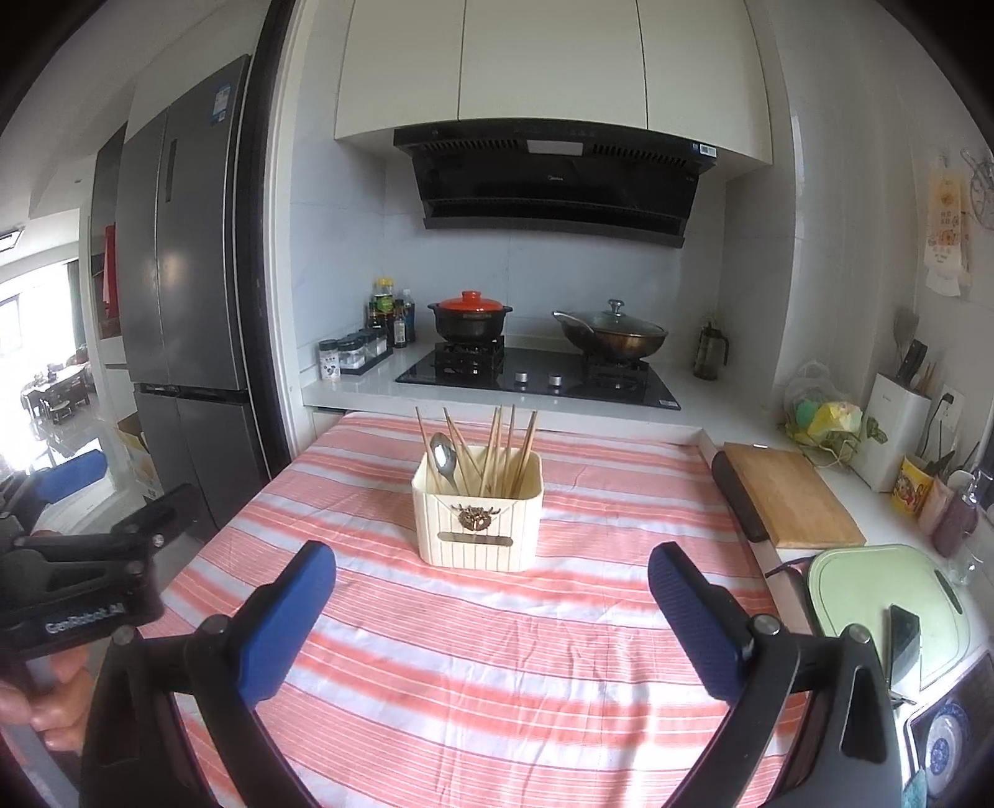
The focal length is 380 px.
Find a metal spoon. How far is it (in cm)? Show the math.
Location: (443, 452)
Endpoints: (439, 432), (450, 484)
Size in pixels = √((450 - 439)² + (484 - 432)²) = 53 px
Real size ≈ 7.5 cm
Distance = focal length · real size / size in pixels = 380 · 7.5 / 53 = 53.8 cm
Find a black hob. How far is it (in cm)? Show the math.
Location: (502, 374)
Endpoints: (422, 358), (662, 382)
Size in pixels = √((662 - 422)² + (382 - 358)²) = 241 px
Real size ≈ 74.2 cm
Distance = focal length · real size / size in pixels = 380 · 74.2 / 241 = 117.0 cm
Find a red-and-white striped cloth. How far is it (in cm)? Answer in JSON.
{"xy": [547, 685], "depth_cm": 33.5}
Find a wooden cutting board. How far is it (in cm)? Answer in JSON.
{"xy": [799, 509], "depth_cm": 46.6}
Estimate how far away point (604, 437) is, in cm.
84.0
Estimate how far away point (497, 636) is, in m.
0.395
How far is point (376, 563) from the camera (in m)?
0.489
